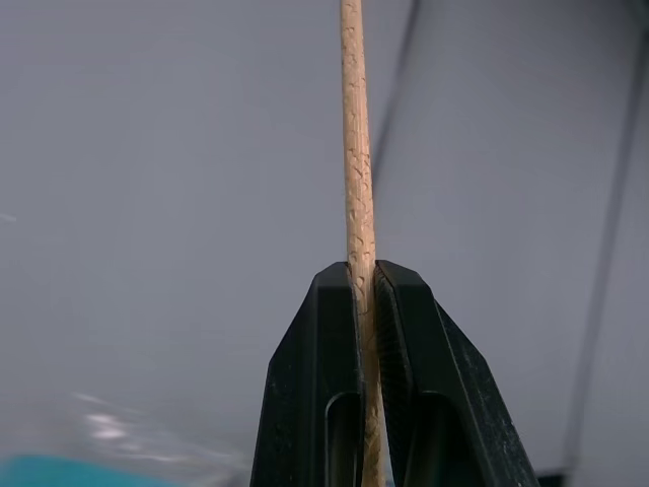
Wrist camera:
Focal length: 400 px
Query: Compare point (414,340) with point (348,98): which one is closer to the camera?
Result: point (414,340)
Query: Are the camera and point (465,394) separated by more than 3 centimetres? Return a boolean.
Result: True
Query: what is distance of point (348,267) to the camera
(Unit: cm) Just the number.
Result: 9.1
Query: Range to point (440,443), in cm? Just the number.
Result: 6.2
